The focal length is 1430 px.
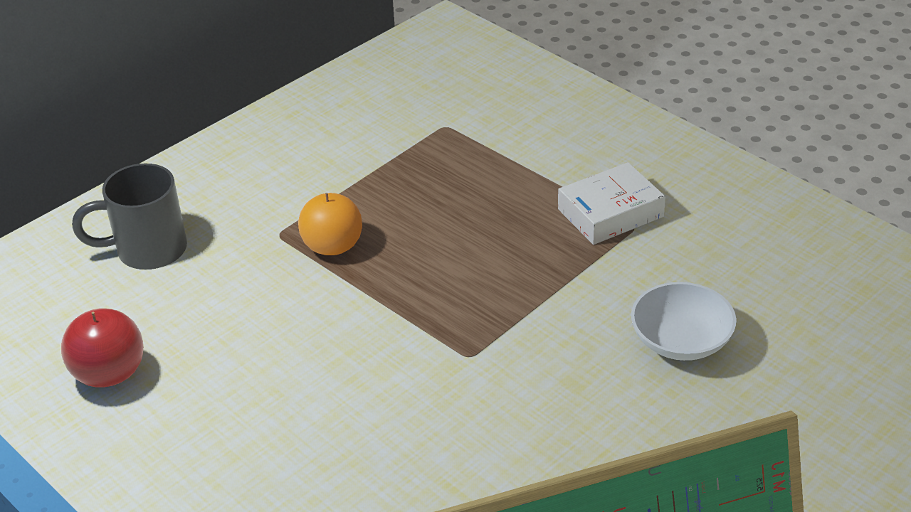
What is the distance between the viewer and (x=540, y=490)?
37.99 inches

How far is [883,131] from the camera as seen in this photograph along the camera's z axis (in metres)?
2.690

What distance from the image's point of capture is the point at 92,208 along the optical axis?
4.654 feet

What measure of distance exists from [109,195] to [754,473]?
73.6 centimetres

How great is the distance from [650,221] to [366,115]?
1.204 ft

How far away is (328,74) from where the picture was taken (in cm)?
170.7

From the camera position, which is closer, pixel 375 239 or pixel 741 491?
pixel 741 491

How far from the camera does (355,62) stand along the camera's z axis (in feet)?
5.655

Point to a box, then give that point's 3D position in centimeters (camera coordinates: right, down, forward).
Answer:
(611, 203), at (15.9, -5.4, 145.8)

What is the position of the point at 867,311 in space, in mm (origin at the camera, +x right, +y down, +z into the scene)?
(395, 53, 1367)

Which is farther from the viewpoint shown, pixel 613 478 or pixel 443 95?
pixel 443 95

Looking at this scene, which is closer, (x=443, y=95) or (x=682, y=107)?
(x=443, y=95)

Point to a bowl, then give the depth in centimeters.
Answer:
(683, 320), 136.1 centimeters

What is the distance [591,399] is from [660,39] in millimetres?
1786

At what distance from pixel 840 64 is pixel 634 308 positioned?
5.564 feet

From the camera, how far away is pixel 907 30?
2.947 meters

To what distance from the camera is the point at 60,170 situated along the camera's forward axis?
1.664 meters

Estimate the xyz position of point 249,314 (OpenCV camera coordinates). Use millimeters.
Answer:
(-201, 57, 1394)

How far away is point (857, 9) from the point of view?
301.6cm
